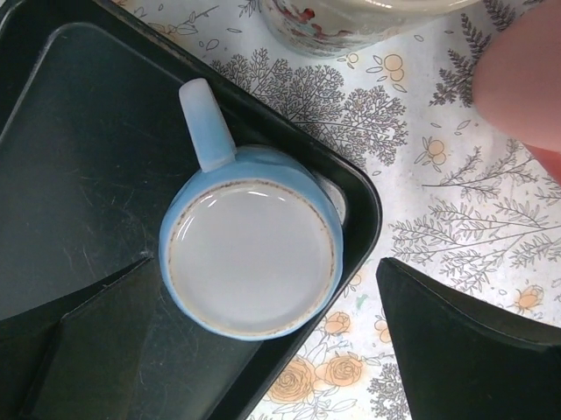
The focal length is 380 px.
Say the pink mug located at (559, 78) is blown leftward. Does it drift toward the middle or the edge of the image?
The middle

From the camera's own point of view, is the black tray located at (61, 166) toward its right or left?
Left

